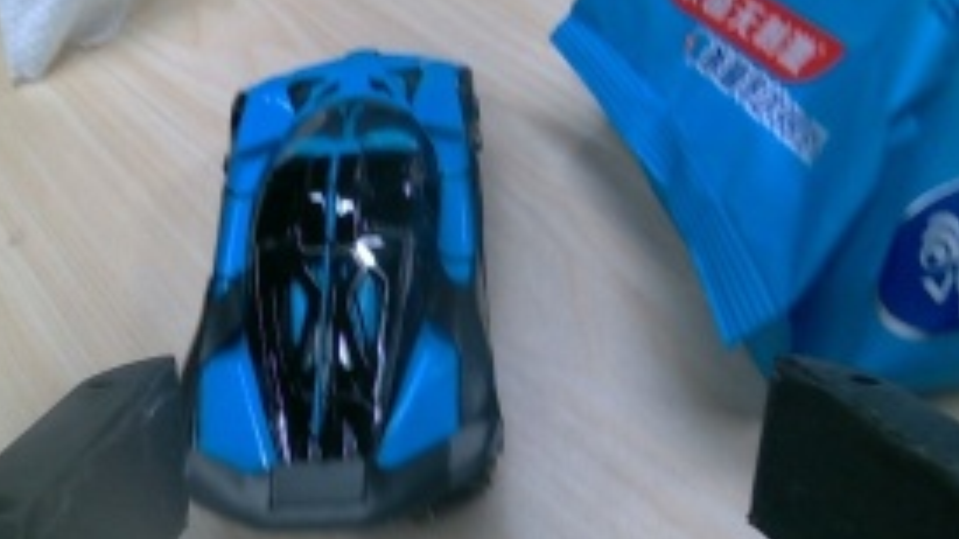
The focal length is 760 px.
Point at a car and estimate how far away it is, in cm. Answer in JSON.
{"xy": [341, 393], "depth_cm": 14.7}
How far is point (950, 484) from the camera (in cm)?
6.7
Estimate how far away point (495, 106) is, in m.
0.229
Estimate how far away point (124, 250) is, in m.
0.220
